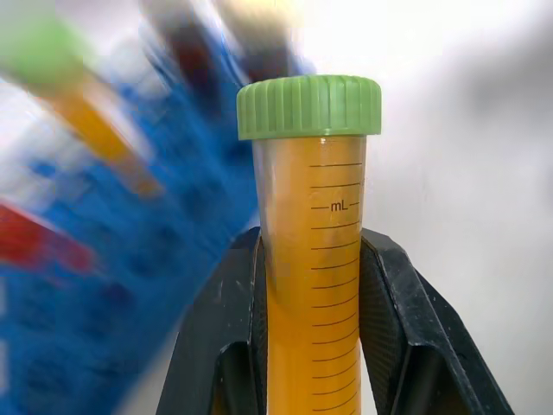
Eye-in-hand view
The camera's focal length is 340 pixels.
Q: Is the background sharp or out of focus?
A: Out of focus
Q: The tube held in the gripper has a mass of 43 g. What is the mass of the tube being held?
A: 43 g
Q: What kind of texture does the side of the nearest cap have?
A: Vertical ridges
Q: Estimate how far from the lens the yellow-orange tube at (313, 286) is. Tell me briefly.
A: 0.080 metres, roughly.
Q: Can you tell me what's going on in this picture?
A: A dark gripper holds a green-capped tube that looks orange, with a blurry blue rack of other tubes behind it.
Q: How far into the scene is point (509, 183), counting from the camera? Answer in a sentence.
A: I'd estimate 0.203 metres.
